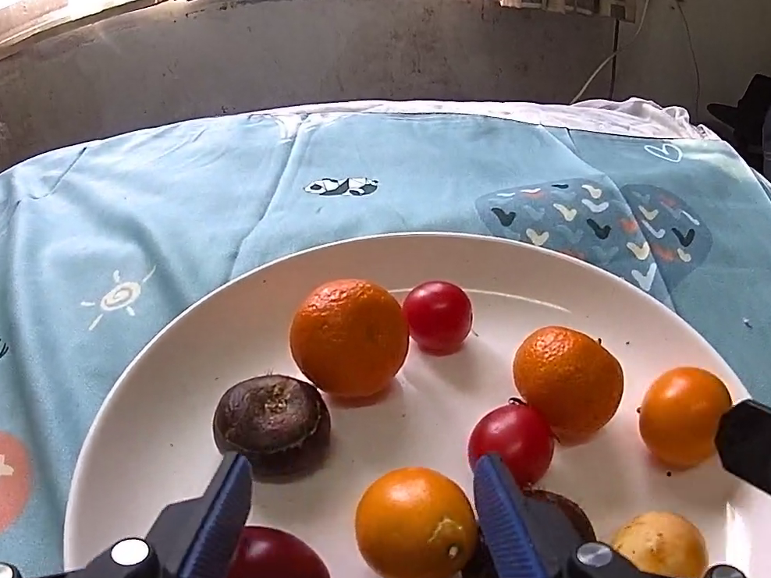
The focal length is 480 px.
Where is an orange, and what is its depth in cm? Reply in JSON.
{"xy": [349, 330], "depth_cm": 17.5}
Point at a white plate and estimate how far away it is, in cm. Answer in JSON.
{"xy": [150, 453], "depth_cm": 16.3}
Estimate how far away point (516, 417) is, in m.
0.153
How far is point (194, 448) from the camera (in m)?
0.175
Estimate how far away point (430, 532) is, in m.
0.121
